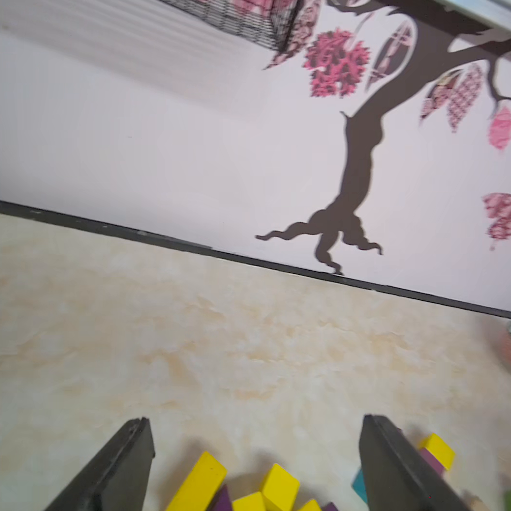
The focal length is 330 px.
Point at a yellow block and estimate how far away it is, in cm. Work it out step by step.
Pixel: (280, 486)
Edges: (262, 484), (296, 495)
Size in the image = sqrt((296 - 262)^2 + (495 - 484)^2) = 36 px
Actual size: about 3.5 cm
Depth = focal length * actual size / size in the image = 330 * 3.5 / 36 = 32.1 cm
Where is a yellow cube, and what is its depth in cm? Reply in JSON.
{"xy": [432, 443], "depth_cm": 40.0}
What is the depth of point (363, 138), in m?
0.491
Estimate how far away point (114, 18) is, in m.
0.367
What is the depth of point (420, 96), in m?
0.461
